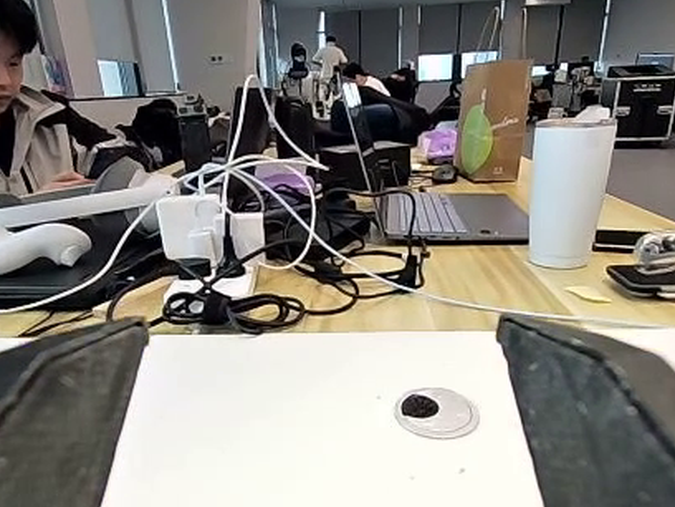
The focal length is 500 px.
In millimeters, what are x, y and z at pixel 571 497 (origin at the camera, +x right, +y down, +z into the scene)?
(35, 36, 73)

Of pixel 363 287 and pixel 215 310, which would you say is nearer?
pixel 215 310

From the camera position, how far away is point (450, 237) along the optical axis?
76.6cm

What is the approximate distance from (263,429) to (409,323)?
220mm

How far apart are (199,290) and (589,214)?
1.532 feet

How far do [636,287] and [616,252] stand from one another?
0.16 m

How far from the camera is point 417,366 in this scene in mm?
406

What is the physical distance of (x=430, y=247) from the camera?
746 millimetres

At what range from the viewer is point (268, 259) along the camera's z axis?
667 mm

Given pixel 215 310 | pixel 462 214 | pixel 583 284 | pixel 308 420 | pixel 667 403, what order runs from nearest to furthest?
1. pixel 667 403
2. pixel 308 420
3. pixel 215 310
4. pixel 583 284
5. pixel 462 214

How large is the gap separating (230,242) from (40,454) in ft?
1.73

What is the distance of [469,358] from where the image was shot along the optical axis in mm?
418

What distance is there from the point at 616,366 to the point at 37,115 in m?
1.35

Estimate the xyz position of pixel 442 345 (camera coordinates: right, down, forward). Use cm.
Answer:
(9.3, 8.2, 44.2)

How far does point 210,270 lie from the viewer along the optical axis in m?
0.59

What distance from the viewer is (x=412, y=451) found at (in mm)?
310

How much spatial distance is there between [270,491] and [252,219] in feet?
1.22

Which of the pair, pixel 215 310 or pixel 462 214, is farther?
pixel 462 214

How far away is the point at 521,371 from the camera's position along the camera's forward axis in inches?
3.61

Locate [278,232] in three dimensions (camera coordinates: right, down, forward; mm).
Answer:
(-78, -27, 669)

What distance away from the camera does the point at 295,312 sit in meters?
0.53

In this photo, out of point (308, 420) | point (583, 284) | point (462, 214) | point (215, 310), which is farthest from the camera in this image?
point (462, 214)

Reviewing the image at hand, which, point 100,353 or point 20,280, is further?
point 20,280
